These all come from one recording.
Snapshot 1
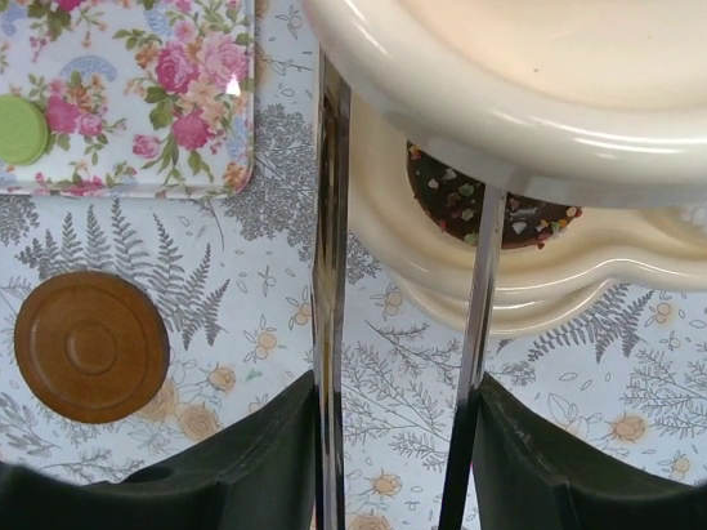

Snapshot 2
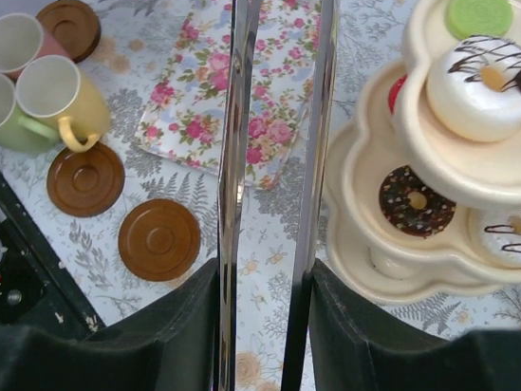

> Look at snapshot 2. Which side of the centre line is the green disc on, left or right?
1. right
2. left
1. right
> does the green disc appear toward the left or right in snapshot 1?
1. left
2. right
1. left
